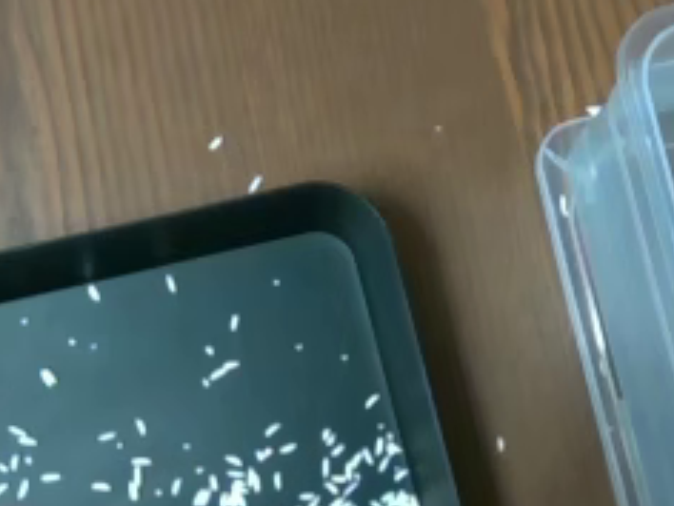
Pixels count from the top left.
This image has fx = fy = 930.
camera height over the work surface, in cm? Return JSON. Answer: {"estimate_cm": 35.2}
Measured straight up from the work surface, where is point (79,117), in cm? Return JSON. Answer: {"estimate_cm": 0.0}
